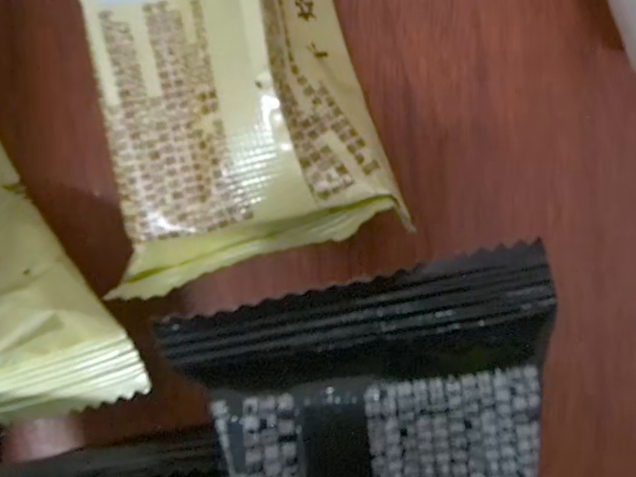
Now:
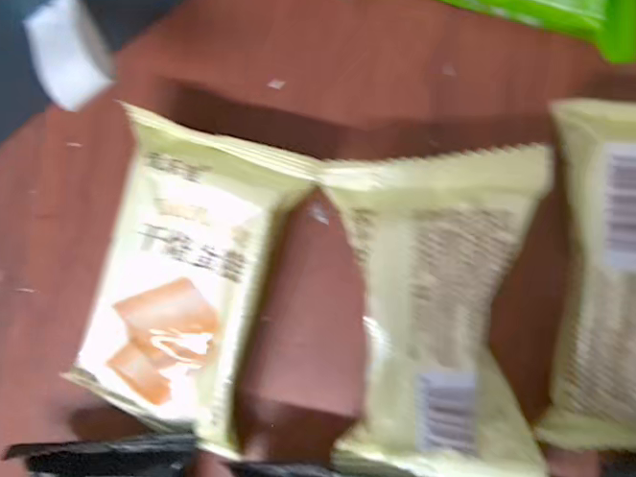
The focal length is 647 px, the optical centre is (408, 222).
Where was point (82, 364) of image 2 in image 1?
out of view
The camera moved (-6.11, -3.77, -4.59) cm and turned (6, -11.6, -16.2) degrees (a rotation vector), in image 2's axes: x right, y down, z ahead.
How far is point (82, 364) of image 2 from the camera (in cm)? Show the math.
In image 1: out of view, so can't triangulate
Depth: about 17.0 cm
